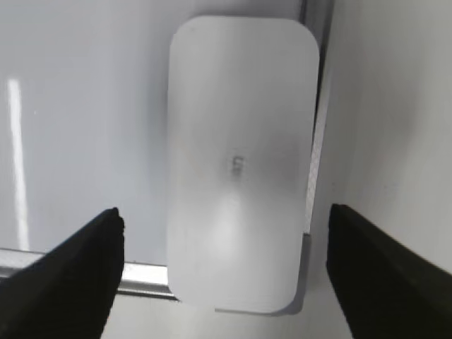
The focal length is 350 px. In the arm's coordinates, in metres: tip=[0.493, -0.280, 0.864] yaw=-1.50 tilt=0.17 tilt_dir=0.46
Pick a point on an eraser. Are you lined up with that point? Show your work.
Eraser: at (240, 162)
Going straight down, the gripper lands at: (227, 190)
Gap right in the picture ≈ 0.006 m
Gap up in the picture ≈ 0.014 m
Picture right, in the arm's axes = (cos(yaw), sin(yaw)) = (cos(-1.50), sin(-1.50)) = (0.071, -0.997)
Picture up, in the arm's axes = (-sin(yaw), cos(yaw)) = (0.997, 0.071)
Move = gap right × picture right + gap up × picture up = 0.006 × (0.071, -0.997) + 0.014 × (0.997, 0.071) = (0.014, -0.005) m
New position = tip + move = (0.493, -0.280) + (0.014, -0.005) = (0.507, -0.285) m
Length of the move = √(0.014² + (-0.005)²) = 0.015 m
Lined up (within 0.02 m)? 0.015 < 0.02, so yes
